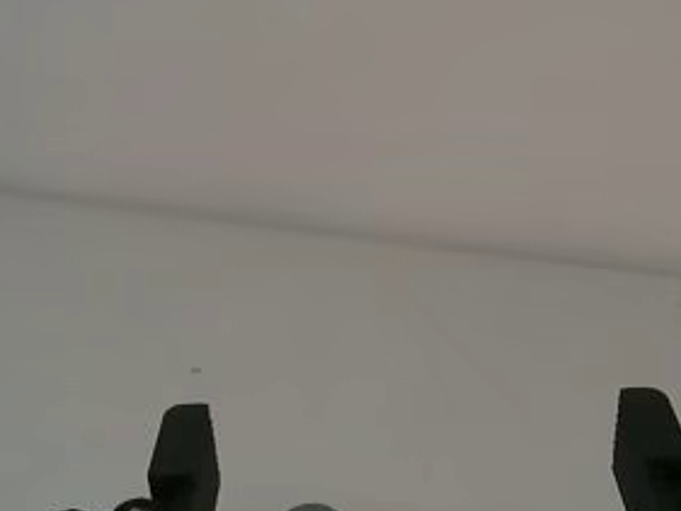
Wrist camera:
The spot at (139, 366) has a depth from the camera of 18 in.
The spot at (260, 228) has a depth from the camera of 23 in.
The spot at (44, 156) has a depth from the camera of 25 in.
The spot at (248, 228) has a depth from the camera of 23 in.
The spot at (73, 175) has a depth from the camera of 25 in.
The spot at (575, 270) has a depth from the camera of 21 in.
